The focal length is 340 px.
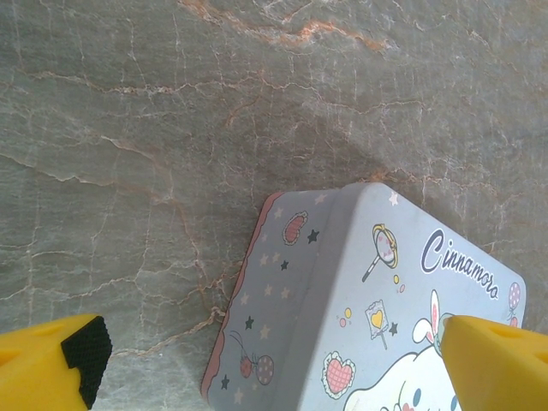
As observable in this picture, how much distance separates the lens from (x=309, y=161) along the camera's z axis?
0.710 ft

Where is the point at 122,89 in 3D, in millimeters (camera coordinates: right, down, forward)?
(-69, -54, 155)

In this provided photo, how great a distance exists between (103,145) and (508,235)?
16.26 inches

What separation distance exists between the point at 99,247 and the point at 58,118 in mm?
58

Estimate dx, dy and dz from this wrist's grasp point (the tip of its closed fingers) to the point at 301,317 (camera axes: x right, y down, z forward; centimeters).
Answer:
(1.1, 0.9, 3.9)

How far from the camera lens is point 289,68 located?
20.8cm

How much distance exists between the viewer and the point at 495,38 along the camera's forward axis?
35.7 centimetres

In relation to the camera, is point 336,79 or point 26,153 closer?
point 26,153

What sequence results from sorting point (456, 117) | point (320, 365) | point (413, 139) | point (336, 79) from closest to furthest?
point (320, 365), point (336, 79), point (413, 139), point (456, 117)

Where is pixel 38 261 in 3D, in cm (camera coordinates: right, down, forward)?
(-9.6, 2.3, 13.8)

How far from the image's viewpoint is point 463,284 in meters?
0.177

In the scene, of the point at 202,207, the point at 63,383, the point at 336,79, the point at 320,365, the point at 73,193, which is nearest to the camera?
the point at 63,383

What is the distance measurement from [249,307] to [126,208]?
76 millimetres

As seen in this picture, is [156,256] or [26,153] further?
[156,256]

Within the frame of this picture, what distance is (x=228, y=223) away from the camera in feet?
0.608

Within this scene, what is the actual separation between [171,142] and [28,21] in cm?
7.3

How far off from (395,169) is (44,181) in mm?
230

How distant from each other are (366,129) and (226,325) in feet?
0.544

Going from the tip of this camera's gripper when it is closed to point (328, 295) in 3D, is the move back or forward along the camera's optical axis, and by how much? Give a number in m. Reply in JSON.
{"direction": "forward", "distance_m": 0.033}

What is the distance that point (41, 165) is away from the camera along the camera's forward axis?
0.138 meters

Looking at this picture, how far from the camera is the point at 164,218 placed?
0.546ft

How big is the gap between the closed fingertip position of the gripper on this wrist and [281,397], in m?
0.050

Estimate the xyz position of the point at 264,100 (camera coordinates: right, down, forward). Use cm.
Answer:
(-0.3, -6.2, 19.8)

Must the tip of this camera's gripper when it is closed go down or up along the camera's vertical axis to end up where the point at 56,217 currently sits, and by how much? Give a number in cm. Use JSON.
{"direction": "up", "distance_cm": 3.0}

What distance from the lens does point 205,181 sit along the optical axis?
0.178 metres

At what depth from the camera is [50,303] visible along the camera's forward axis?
0.461 feet

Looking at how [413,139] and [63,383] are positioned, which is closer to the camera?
[63,383]
